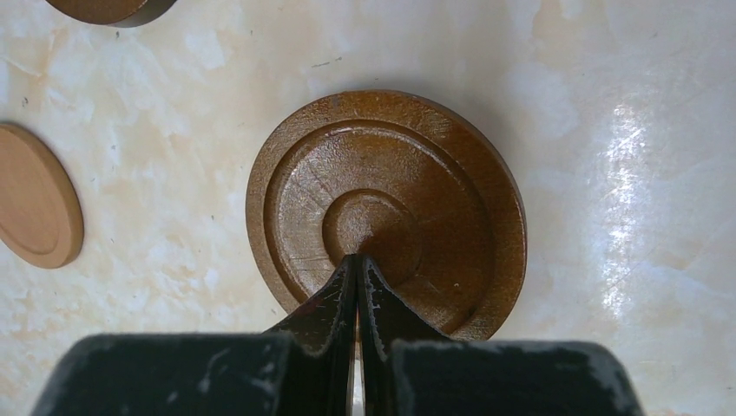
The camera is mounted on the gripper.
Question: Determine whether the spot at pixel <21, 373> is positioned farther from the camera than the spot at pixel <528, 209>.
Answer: Yes.

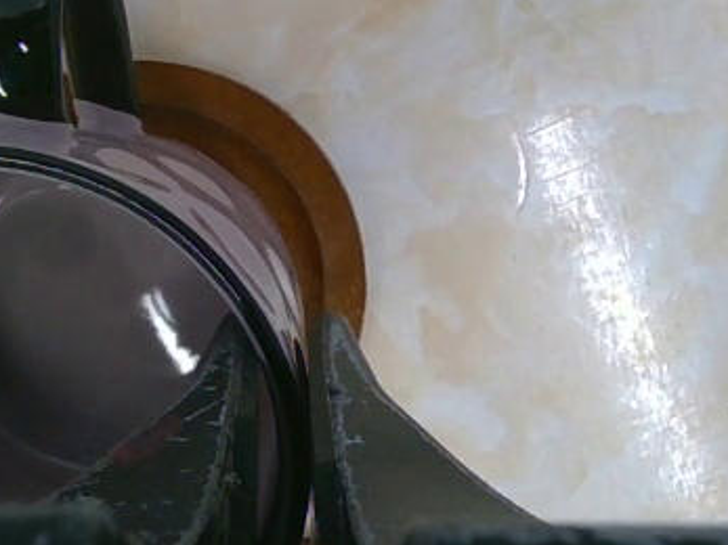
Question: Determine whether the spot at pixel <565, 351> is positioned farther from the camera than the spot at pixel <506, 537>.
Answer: Yes.

